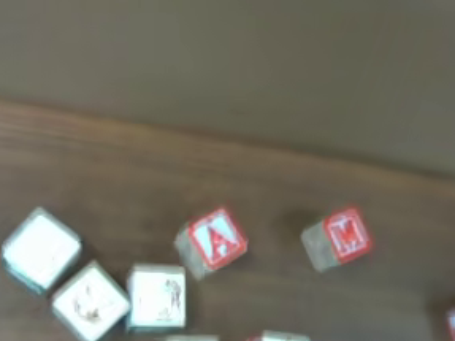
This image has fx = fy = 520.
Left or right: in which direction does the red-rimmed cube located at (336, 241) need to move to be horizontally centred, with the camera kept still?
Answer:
left
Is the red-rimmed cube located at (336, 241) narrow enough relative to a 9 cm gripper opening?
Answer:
Yep
